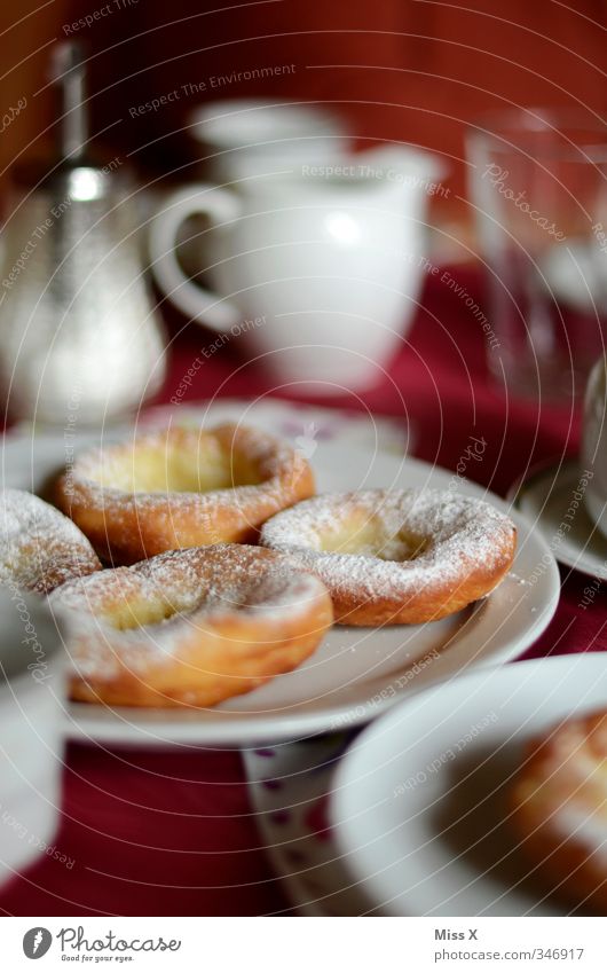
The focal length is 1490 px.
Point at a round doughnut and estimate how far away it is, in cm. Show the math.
Location: (190, 625)
Edges: (69, 645), (330, 604)
Apparent size = √((330 − 69)² + (645 − 604)²) = 264 px
Actual size ≈ 8.6 cm
Depth = focal length × actual size / apparent size = 1490 × 8.6 / 264 = 48.5 cm
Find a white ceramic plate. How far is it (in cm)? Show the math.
Location: (559, 510)
Edges: (536, 471), (602, 580)
Apparent size = √((602 − 536)² + (580 − 471)²) = 127 px
Actual size ≈ 5.0 cm
Depth = focal length × actual size / apparent size = 1490 × 5.0 / 127 = 58.7 cm
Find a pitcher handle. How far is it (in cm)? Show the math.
Location: (170, 261)
Edges: (186, 186), (198, 322)
Apparent size = √((198 − 186)² + (322 − 186)²) = 137 px
Actual size ≈ 6.5 cm
Depth = focal length × actual size / apparent size = 1490 × 6.5 / 137 = 70.7 cm
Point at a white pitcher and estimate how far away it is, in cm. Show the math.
Location: (306, 263)
Edges: (157, 281), (423, 246)
Apparent size = √((423 − 157)² + (281 − 246)²) = 268 px
Actual size ≈ 12.7 cm
Depth = focal length × actual size / apparent size = 1490 × 12.7 / 268 = 70.6 cm
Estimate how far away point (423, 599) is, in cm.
51.7
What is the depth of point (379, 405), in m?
0.708
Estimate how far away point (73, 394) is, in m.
0.673
